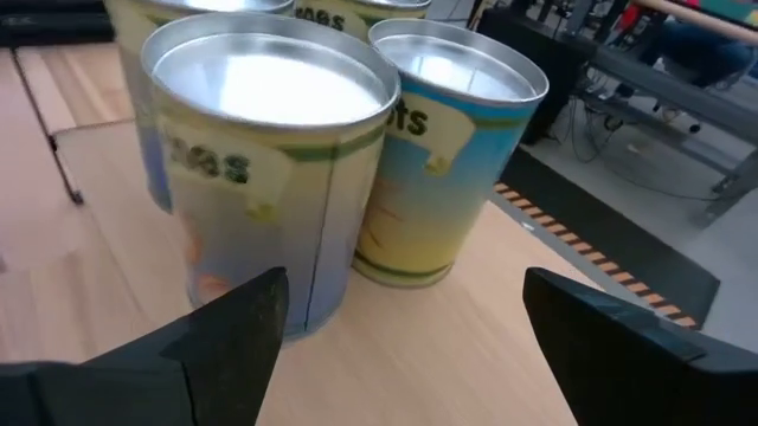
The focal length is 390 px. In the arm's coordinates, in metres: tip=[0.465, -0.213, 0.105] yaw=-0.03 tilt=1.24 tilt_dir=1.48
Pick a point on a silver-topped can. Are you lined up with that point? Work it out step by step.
Silver-topped can: pixel (348, 18)
Where the gripper would land if it went straight down: (371, 384)
Gap right in the picture ≈ -0.030 m
Gap up in the picture ≈ 0.116 m
Picture right, in the arm's axes = (cos(yaw), sin(yaw)) = (cos(-0.03), sin(-0.03)) = (1.000, -0.030)
Picture up, in the arm's axes = (-sin(yaw), cos(yaw)) = (0.030, 1.000)
Move = gap right × picture right + gap up × picture up = -0.030 × (1.000, -0.030) + 0.116 × (0.030, 1.000) = (-0.027, 0.117) m
Goal = tip + move = (0.465, -0.213) + (-0.027, 0.117) = (0.438, -0.096) m
Length of the move = √((-0.027)² + 0.117²) = 0.120 m
Lined up (within 0.02 m)? 0.120 ≥ 0.02, so no
